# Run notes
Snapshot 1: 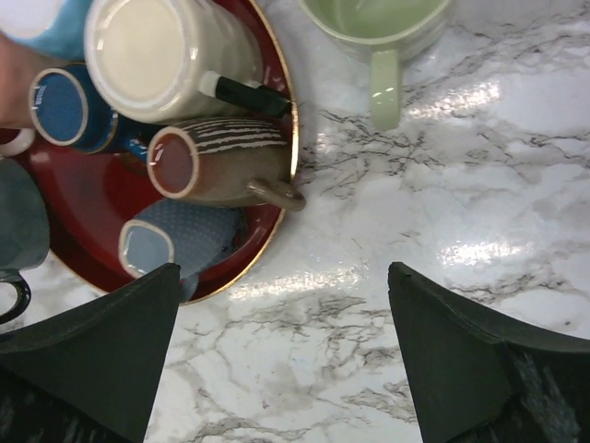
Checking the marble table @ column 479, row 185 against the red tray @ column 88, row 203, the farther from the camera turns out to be the red tray.
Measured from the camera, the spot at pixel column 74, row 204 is 36 cm away.
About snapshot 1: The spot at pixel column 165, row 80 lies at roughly 21 cm from the camera.
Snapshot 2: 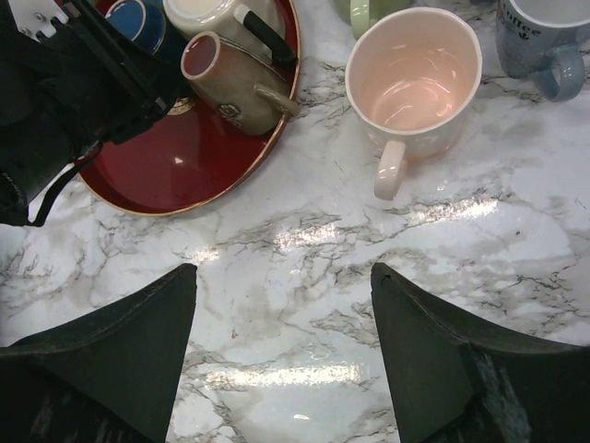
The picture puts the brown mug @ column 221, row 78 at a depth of 29 cm.
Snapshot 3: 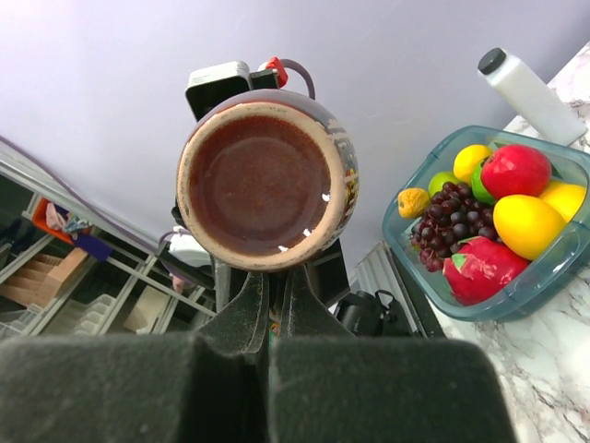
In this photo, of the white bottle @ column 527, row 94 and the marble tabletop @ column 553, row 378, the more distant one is the white bottle.
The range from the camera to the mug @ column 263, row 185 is 11 cm.
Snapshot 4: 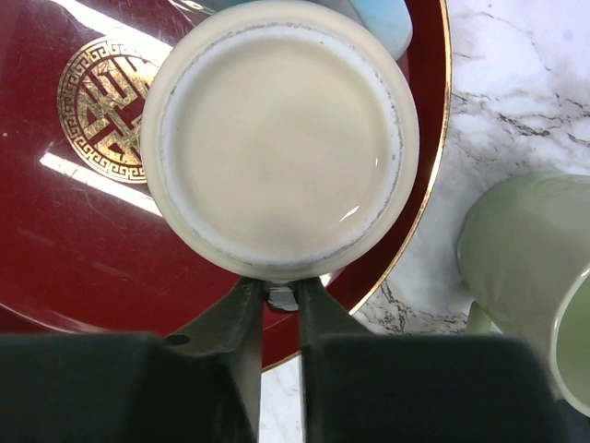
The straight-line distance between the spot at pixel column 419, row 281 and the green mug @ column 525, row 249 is 7 cm.
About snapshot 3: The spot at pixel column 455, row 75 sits 67 cm from the camera.
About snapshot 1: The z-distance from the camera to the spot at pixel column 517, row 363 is 6 cm.
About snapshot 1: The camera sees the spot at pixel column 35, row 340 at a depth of 7 cm.
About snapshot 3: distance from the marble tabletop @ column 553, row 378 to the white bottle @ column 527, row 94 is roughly 36 cm
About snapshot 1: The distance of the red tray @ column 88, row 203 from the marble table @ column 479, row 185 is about 35 cm.
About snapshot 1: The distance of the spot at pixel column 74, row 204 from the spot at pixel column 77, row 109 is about 16 cm.
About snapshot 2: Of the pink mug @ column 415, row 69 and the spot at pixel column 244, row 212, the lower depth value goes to the pink mug @ column 415, row 69.
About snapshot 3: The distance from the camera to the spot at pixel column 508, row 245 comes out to 44 cm.
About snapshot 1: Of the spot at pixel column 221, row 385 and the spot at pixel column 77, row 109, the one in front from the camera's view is the spot at pixel column 77, row 109.
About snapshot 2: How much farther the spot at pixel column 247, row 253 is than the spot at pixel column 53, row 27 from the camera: 11 cm.
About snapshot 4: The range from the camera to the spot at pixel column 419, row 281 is 21 cm.
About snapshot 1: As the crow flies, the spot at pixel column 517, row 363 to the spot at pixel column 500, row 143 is 22 cm.
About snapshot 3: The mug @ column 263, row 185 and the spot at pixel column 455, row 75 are 69 cm apart.
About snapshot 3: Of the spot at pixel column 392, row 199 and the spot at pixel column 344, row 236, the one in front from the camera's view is the spot at pixel column 392, row 199.
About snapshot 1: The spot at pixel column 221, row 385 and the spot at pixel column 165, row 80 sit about 29 cm from each other.
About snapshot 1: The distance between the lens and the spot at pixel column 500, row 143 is 24 cm.
